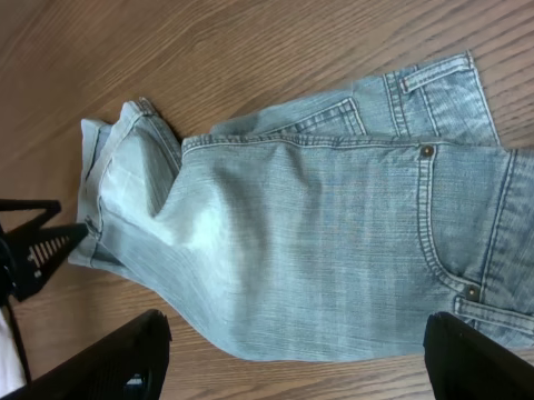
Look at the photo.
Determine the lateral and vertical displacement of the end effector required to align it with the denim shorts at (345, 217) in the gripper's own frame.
Right by 4.0 cm, then down by 7.0 cm.
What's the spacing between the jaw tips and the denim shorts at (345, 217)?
21.7 cm.
